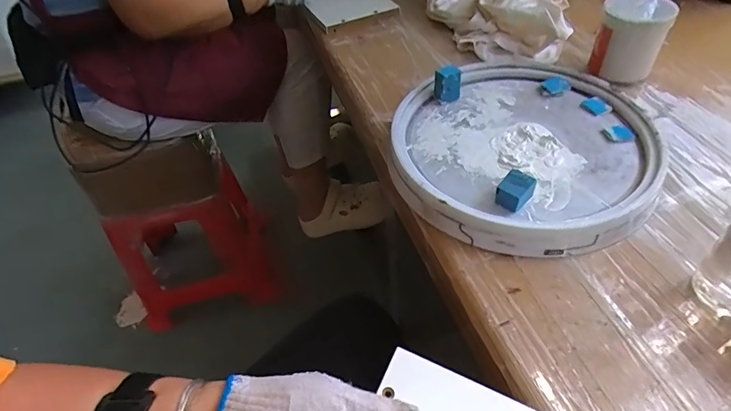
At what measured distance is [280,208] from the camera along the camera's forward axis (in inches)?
55.53

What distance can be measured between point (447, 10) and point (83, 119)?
685mm

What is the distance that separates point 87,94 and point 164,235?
84.2cm

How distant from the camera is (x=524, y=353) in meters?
0.375

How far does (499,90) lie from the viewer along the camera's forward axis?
0.593 meters

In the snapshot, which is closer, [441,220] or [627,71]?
[441,220]

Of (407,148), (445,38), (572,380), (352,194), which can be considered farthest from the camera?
(352,194)

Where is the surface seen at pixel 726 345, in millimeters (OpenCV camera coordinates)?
(295, 114, 369)

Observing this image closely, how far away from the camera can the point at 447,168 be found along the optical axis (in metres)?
0.501

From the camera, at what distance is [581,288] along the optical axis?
0.413 m

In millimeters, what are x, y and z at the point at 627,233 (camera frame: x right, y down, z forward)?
(258, 28, 444)

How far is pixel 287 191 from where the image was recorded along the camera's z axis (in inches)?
52.96

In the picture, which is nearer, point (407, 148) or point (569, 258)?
point (569, 258)

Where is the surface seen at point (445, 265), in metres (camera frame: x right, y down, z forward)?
(0.080, 0.060, 0.451)

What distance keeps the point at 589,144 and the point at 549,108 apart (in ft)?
0.258

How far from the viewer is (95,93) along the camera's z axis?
804mm

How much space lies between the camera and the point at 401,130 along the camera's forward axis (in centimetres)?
53.9

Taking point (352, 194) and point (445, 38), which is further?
point (352, 194)

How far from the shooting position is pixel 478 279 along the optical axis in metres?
0.425

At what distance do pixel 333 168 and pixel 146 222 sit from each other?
507 mm

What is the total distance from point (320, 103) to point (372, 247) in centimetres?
39.3

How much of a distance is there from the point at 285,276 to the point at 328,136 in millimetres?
409

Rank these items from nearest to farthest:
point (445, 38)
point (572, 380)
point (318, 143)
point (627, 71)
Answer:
point (572, 380)
point (627, 71)
point (445, 38)
point (318, 143)
